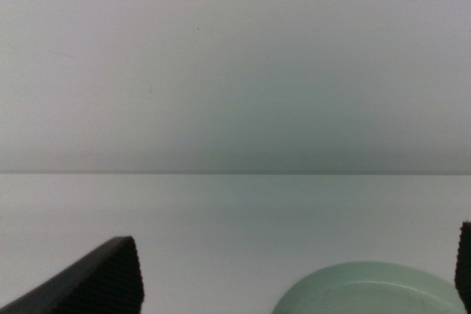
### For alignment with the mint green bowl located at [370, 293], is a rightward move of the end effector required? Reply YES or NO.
YES

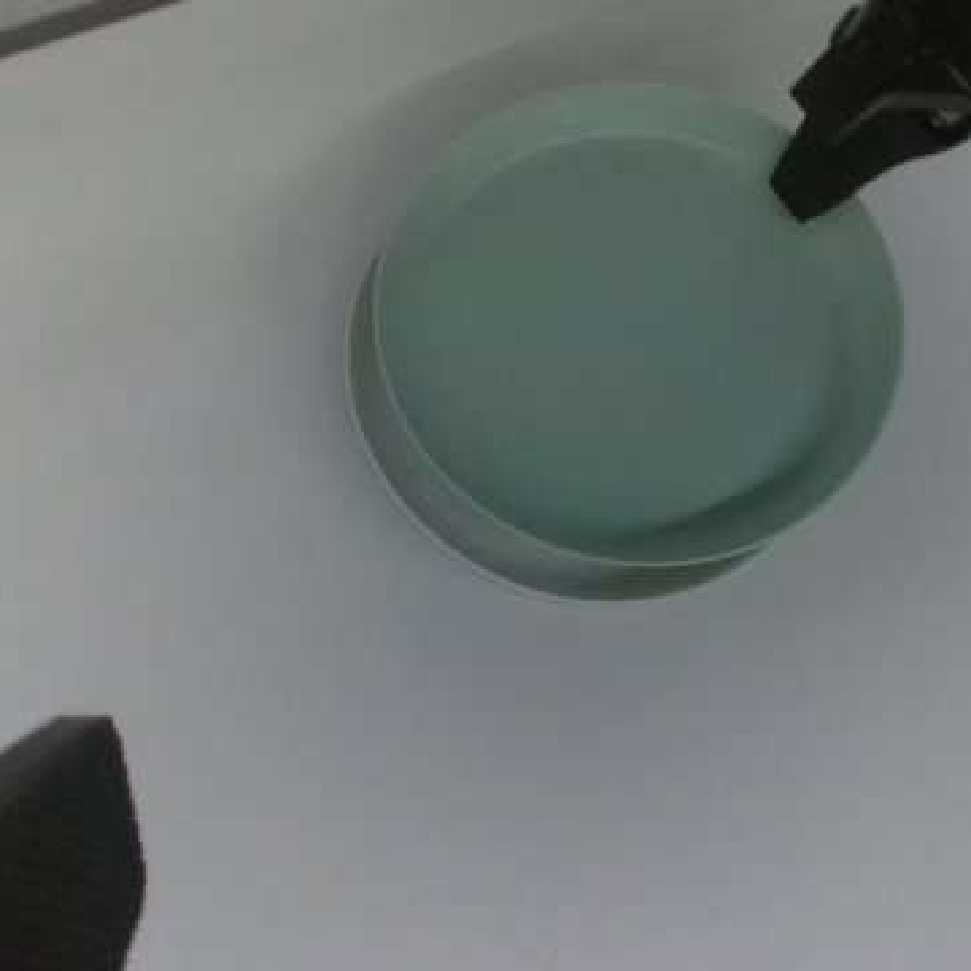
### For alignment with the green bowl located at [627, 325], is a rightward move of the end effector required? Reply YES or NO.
YES

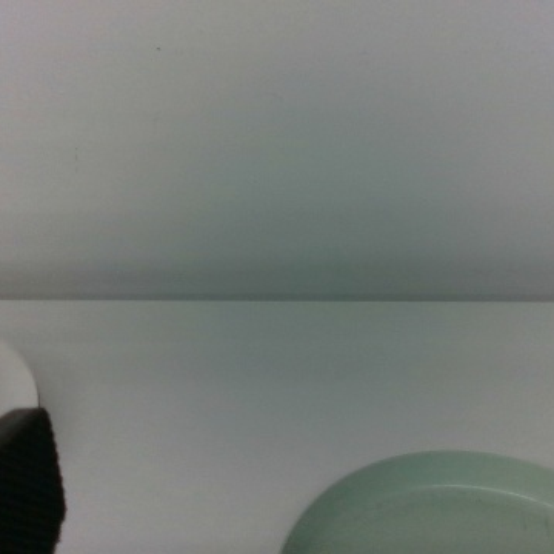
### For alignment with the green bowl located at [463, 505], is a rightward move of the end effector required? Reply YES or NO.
YES

